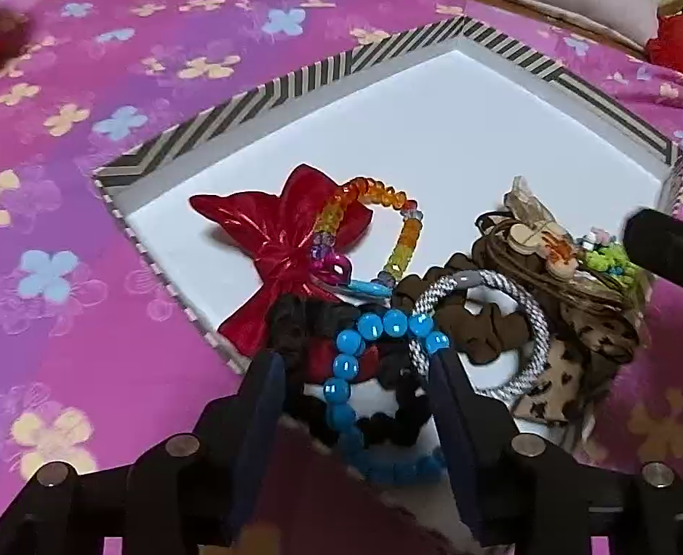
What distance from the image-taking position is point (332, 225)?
19.2 cm

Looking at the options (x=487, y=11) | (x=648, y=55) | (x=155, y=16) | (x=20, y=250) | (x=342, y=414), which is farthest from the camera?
(x=648, y=55)

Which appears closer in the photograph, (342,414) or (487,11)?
(342,414)

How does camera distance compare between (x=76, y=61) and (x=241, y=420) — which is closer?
(x=241, y=420)

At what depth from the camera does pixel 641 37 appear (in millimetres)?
569

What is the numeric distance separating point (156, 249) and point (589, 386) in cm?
20.1

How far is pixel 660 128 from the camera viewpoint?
1.143ft

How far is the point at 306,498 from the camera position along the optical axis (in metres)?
0.15

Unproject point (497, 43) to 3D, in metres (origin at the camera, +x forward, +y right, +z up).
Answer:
(0.325, 0.132, 0.197)

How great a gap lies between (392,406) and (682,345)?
0.18m

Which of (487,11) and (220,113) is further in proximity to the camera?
(487,11)

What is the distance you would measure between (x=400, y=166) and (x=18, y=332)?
0.23 meters

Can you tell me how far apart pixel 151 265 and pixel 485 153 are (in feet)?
0.71

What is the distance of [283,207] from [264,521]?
0.13 m

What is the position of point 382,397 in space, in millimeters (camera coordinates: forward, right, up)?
(174, 16, -48)

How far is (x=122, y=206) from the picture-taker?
8.14 inches

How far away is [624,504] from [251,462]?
7.5 cm

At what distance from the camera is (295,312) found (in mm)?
156

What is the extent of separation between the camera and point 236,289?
198mm

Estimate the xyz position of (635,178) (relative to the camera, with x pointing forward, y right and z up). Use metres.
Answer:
(0.283, 0.225, 0.072)

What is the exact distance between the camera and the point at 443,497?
0.506ft

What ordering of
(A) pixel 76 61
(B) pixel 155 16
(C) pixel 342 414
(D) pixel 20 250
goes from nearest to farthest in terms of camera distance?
(C) pixel 342 414, (D) pixel 20 250, (A) pixel 76 61, (B) pixel 155 16

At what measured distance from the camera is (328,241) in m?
0.18
